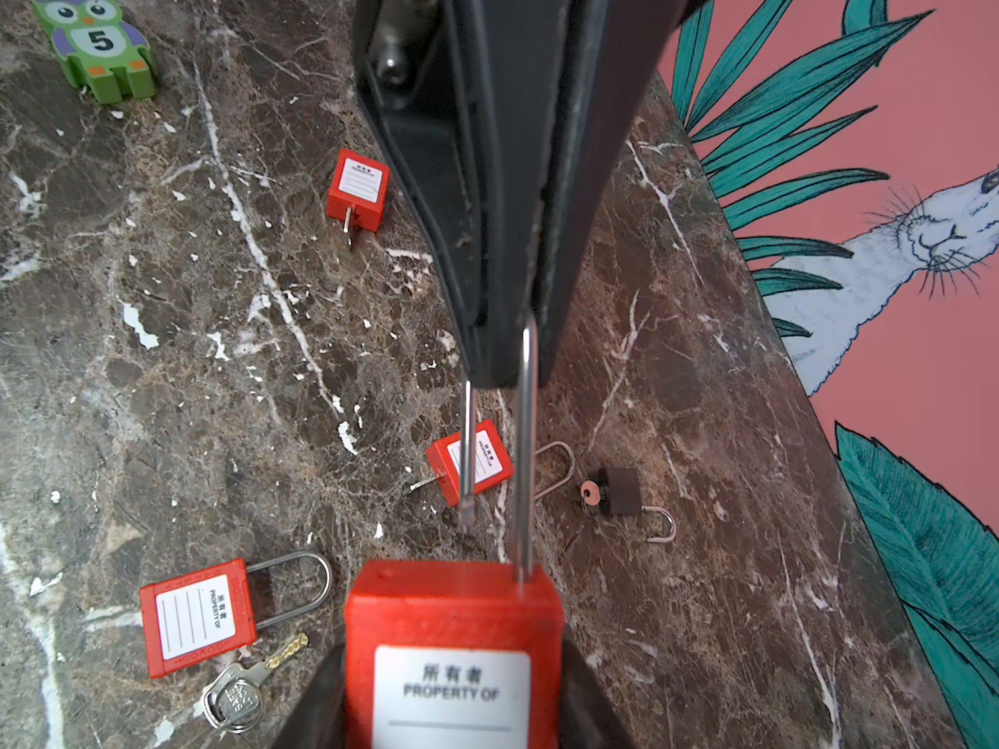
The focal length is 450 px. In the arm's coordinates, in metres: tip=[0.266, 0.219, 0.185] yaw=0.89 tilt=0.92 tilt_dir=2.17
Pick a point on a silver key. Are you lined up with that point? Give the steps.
Silver key: at (233, 697)
Where the gripper would land if it went straight down: (441, 665)
Gap right in the image ≈ -0.045 m
Gap up in the image ≈ -0.027 m
Image right, in the arm's axes = (cos(yaw), sin(yaw)) = (cos(0.89), sin(0.89)) = (0.629, 0.777)
Image up, in the arm's axes = (-sin(yaw), cos(yaw)) = (-0.777, 0.629)
Move = gap right × image right + gap up × image up = -0.045 × (0.629, 0.777) + (-0.027) × (-0.777, 0.629) = (-0.007, -0.052) m
Target = tip + move = (0.266, 0.219) + (-0.007, -0.052) = (0.259, 0.167) m
Distance to move = √((-0.007)² + (-0.052)²) = 0.052 m
Lined up (within 0.02 m)? 0.052 ≥ 0.02, so no
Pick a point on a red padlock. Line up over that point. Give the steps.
Red padlock: at (197, 608)
Where the gripper would land if it went straight down: (441, 665)
Gap right in the image ≈ -0.066 m
Gap up in the image ≈ 0.011 m
Image right, in the arm's axes = (cos(yaw), sin(yaw)) = (cos(0.89), sin(0.89)) = (0.629, 0.777)
Image up, in the arm's axes = (-sin(yaw), cos(yaw)) = (-0.777, 0.629)
Move = gap right × image right + gap up × image up = -0.066 × (0.629, 0.777) + 0.011 × (-0.777, 0.629) = (-0.050, -0.044) m
Target = tip + move = (0.266, 0.219) + (-0.050, -0.044) = (0.216, 0.175) m
Distance to move = √((-0.050)² + (-0.044)²) = 0.067 m
Lined up to begin with (within 0.02 m)? 0.067 ≥ 0.02, so no
